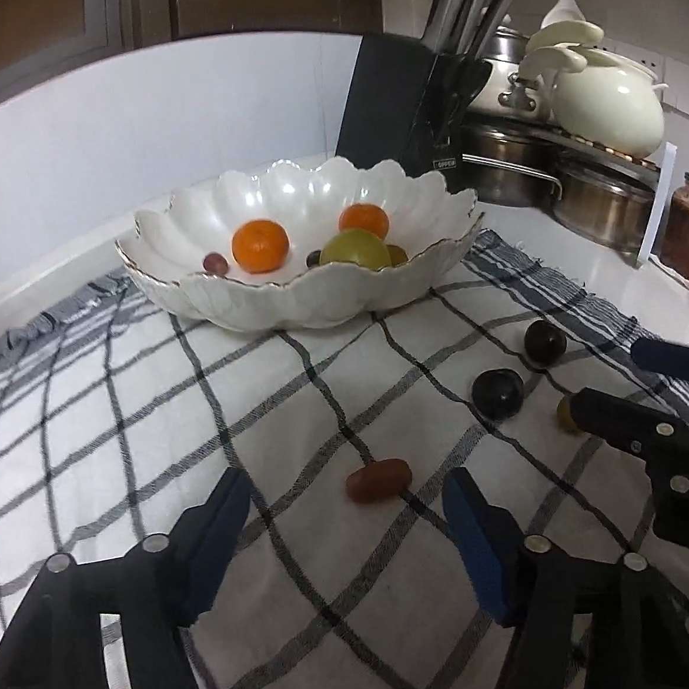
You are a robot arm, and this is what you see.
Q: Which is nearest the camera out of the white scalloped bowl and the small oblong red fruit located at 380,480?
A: The small oblong red fruit.
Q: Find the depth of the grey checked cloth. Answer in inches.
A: The depth is 7.5 in.
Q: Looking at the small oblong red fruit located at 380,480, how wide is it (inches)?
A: Just about 0.7 in.
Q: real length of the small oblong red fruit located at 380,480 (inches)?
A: 1.1 in.
